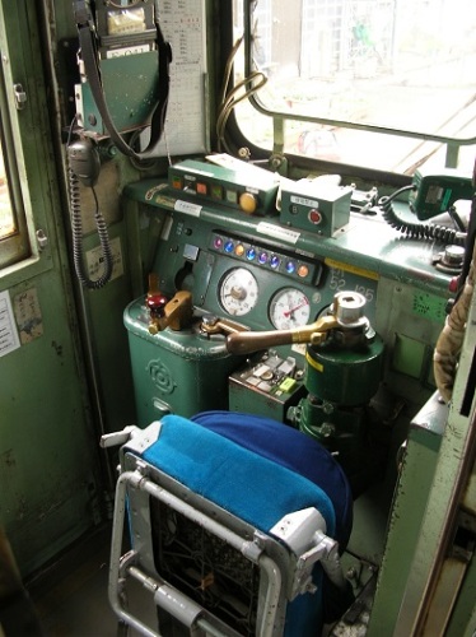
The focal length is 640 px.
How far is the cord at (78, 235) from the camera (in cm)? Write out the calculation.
Opposite edges: (75, 174), (82, 285)
True size across the line of sight ≈ 24.2 cm
Size in pixels = √((82 − 75)² + (285 − 174)²) = 111 px
Depth = focal length × true size / size in pixels = 640 × 24.2 / 111 = 139.5 cm
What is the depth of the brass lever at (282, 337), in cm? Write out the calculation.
Opposite edges: (226, 345), (338, 326)
True size across the line of sight ≈ 19.4 cm
Size in pixels = √((338 − 226)² + (345 − 326)²) = 114 px
Depth = focal length × true size / size in pixels = 640 × 19.4 / 114 = 108.9 cm
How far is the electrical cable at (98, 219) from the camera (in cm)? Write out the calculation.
Opposite edges: (75, 174), (82, 285)
True size across the line of sight ≈ 24.2 cm
Size in pixels = √((82 − 75)² + (285 − 174)²) = 111 px
Depth = focal length × true size / size in pixels = 640 × 24.2 / 111 = 139.5 cm
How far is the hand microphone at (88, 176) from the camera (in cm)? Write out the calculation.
Opposite edges: (79, 137), (97, 289)
True size across the line of sight ≈ 32.7 cm
Size in pixels = √((97 − 79)² + (289 − 137)²) = 153 px
Depth = focal length × true size / size in pixels = 640 × 32.7 / 153 = 136.8 cm
